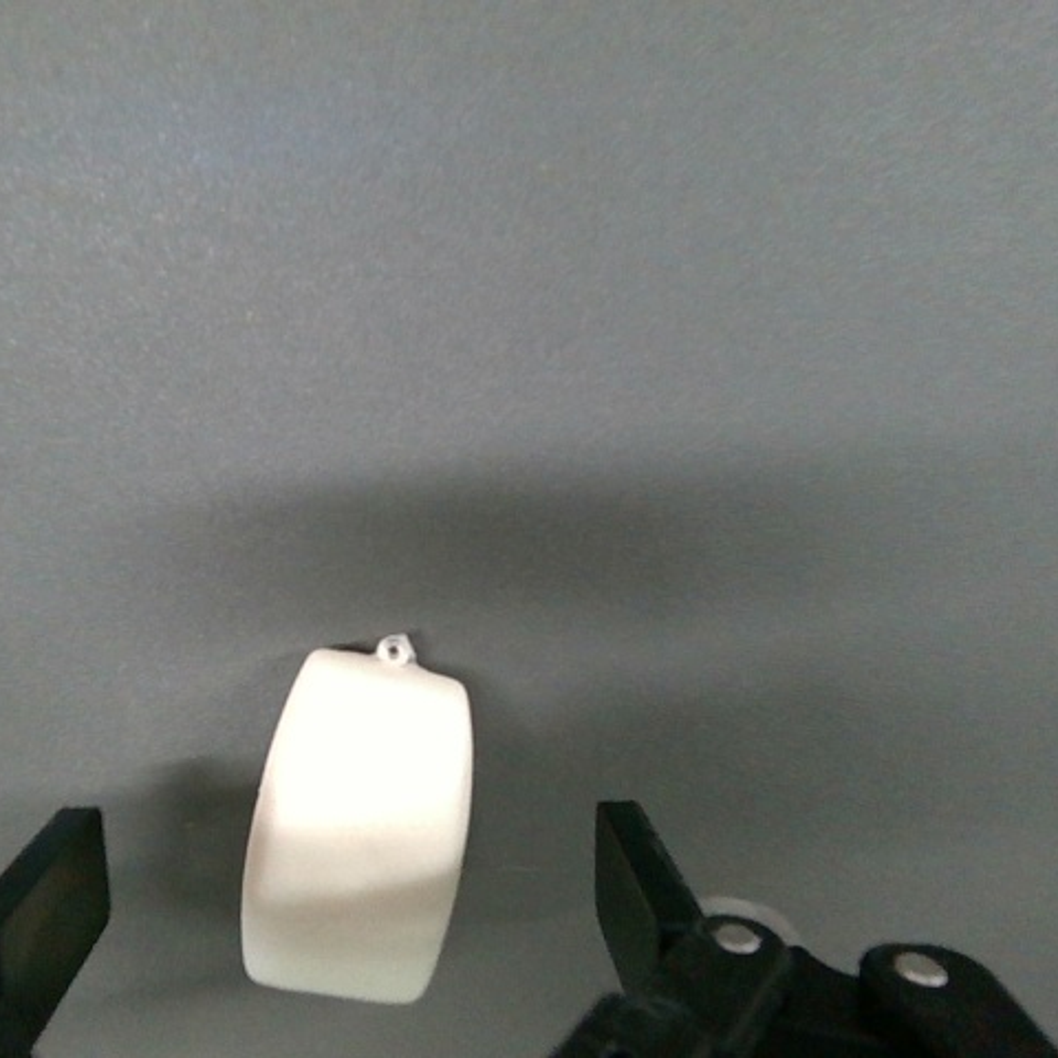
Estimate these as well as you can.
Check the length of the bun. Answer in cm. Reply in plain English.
Based on the photo, the length of the bun is estimated at 6.7 centimeters.
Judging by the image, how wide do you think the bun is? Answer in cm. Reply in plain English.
The width of the bun is 3.7 centimeters.
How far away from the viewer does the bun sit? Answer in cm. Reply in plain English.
Looking through the camera, the bun is about 14.5 centimeters away.
